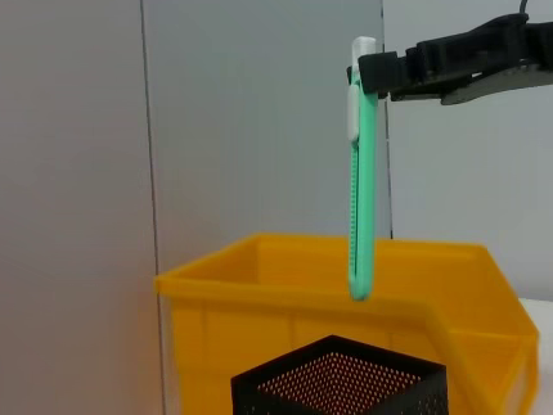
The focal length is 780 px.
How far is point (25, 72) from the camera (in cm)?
46.5
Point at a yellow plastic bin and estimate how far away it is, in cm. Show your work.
Position in the image: (252, 302)
Edges: (172, 325), (533, 325)
Span in pixels = 533 - 172 = 361 px
Actual span ≈ 23.8 cm
Distance from the camera = focal length * actual span / span in pixels = 780 * 23.8 / 361 = 51.4 cm
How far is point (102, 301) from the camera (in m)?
0.513
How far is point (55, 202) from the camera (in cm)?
48.2
